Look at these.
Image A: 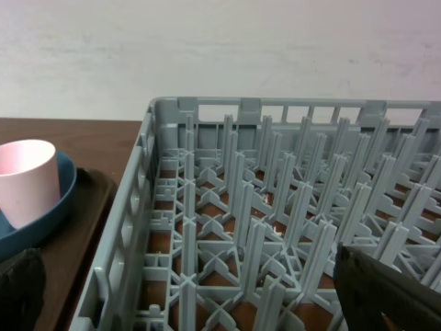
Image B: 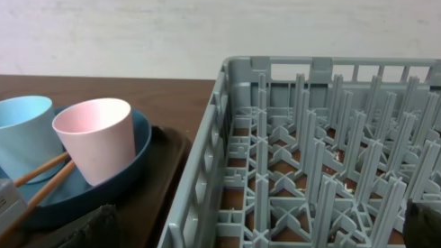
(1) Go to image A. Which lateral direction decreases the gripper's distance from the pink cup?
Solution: left
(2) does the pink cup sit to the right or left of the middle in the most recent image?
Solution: left
